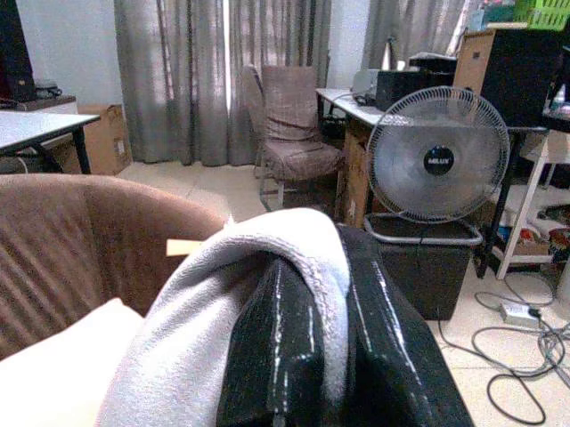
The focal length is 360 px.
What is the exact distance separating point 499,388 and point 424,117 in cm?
86.3

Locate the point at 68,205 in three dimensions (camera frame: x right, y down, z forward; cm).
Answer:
(-42.0, -1.3, 69.9)

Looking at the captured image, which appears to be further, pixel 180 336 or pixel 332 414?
pixel 180 336

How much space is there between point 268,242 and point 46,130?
1.197 m

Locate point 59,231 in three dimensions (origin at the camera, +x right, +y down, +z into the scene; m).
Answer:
(-0.424, 0.035, 0.678)

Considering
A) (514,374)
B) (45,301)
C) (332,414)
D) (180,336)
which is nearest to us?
(332,414)

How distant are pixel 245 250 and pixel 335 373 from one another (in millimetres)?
37

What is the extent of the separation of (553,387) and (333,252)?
1398mm

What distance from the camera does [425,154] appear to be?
118.0 centimetres

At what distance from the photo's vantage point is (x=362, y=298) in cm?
6.7

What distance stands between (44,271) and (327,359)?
73.8 centimetres

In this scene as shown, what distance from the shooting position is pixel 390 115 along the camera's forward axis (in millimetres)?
1205

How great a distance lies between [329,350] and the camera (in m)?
0.061

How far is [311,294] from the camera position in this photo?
2.58 inches

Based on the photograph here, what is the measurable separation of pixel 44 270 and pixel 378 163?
3.214ft

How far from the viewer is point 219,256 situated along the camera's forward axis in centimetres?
9.1

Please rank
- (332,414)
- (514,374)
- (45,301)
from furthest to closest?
(514,374) → (45,301) → (332,414)

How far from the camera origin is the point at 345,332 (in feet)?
0.206

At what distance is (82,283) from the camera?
69.0 cm

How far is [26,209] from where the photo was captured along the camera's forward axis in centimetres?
65.5

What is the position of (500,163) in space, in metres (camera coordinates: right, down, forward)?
(0.695, -0.162, 1.186)

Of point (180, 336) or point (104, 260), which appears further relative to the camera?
point (104, 260)
